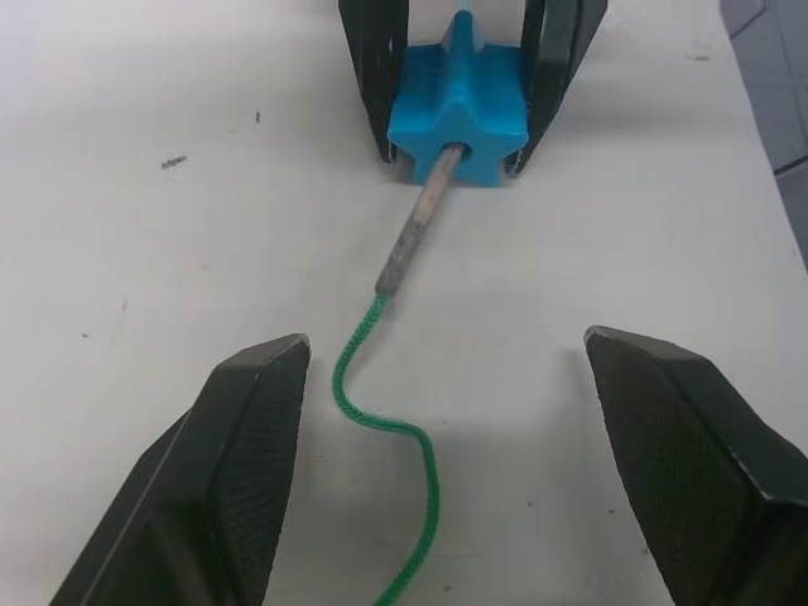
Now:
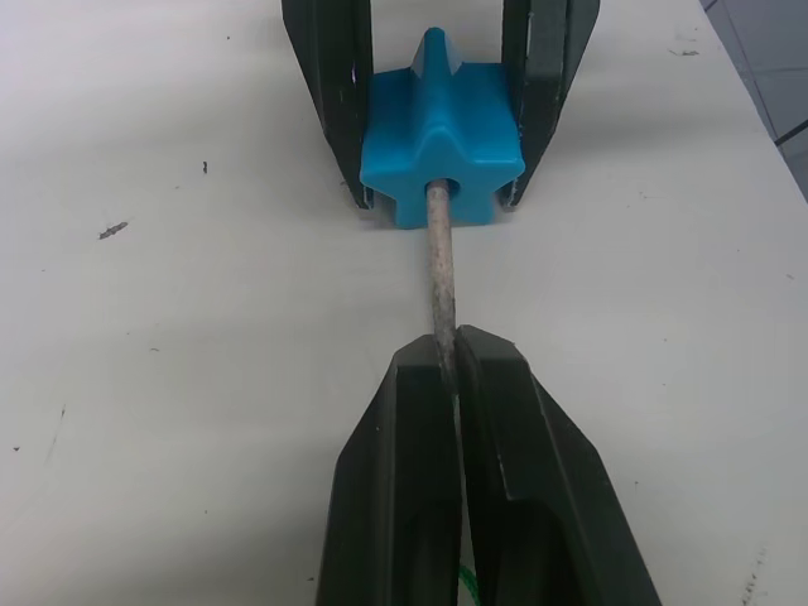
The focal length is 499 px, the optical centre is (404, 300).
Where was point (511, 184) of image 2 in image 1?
[517, 154]
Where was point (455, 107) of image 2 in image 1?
[475, 83]
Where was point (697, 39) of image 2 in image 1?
[711, 46]
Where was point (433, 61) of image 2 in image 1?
[460, 39]
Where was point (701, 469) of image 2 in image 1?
hidden
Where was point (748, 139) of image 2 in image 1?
[738, 140]
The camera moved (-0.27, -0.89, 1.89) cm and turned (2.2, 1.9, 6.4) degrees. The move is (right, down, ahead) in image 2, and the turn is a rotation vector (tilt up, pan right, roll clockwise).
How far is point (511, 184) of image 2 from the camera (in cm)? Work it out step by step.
In image 1: (517, 154)
Lens distortion: small
Corrected for the turn = (517, 154) rotated by (-2.2, -1.9, -6.4) degrees = (483, 165)
Disparity in x = 483 - 511 = -28 px
Pixels from centre = 483 - 404 = 79 px
Depth = (focal length * move right - pixels from centre * move ahead) / disparity = (499 * (-0.27) - 79 * 1.89) / (-28) = (-134.73 - 149.31) / (-28) = -284.04 / (-28) = 10.1 cm
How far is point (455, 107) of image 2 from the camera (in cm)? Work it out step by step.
In image 1: (475, 83)
Lens distortion: small
Corrected for the turn = (475, 83) rotated by (-2.2, -1.9, -6.4) degrees = (434, 101)
Disparity in x = 434 - 455 = -21 px
Pixels from centre = 434 - 404 = 30 px
Depth = (focal length * move right - pixels from centre * move ahead) / disparity = (499 * (-0.27) - 30 * 1.89) / (-21) = (-134.73 - 56.7) / (-21) = -191.43 / (-21) = 9.1 cm
